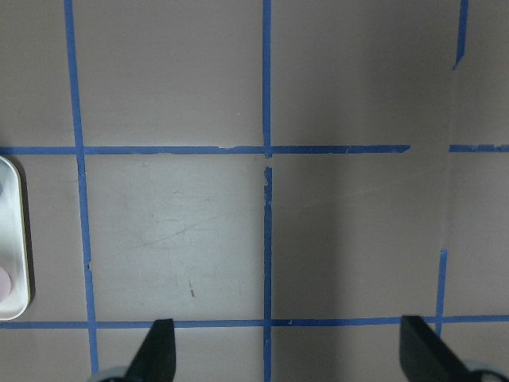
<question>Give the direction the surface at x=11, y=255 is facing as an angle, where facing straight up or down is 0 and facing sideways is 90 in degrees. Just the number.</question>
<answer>1</answer>
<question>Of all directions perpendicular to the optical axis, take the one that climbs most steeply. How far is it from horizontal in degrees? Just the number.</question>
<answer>11</answer>
